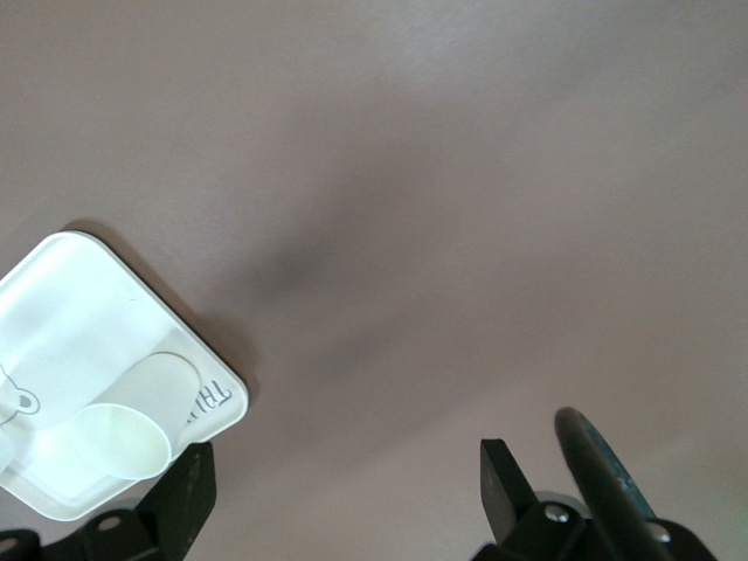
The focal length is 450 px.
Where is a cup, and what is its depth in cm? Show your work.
Position in the image: (125, 433)
Edge pixels: (114, 383), (172, 452)
Apparent size = sqrt((172 - 114)^2 + (452 - 383)^2) = 90 px
True size ≈ 7.1 cm
Depth = focal length * true size / apparent size = 450 * 7.1 / 90 = 35.5 cm
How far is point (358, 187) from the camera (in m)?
0.330
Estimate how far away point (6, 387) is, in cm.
43.0
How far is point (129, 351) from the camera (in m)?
0.402
